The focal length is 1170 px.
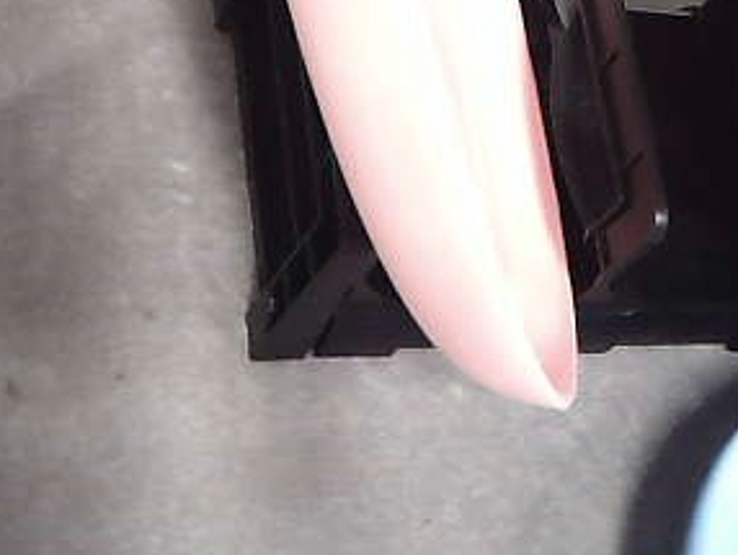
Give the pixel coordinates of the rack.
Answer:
[654, 269]

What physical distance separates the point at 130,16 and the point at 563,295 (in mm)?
155

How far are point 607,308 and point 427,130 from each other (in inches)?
6.12

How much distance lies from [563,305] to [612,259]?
24 millimetres

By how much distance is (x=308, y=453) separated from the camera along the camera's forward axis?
323mm

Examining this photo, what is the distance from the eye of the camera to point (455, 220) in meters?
0.214

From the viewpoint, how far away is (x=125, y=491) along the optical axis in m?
0.301

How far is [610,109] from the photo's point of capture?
32.4cm

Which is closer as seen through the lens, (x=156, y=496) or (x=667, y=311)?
(x=156, y=496)

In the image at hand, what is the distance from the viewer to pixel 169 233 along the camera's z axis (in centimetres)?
33.5

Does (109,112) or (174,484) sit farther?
(109,112)

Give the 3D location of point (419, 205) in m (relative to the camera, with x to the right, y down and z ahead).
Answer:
(0.009, -0.013, 0.212)

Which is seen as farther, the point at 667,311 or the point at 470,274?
the point at 667,311

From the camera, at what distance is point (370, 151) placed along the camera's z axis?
210 mm

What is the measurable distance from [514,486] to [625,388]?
0.175 ft

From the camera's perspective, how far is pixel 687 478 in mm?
363

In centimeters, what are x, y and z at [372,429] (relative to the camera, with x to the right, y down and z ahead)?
(0.1, 4.4, 33.2)

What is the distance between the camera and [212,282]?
33.3cm
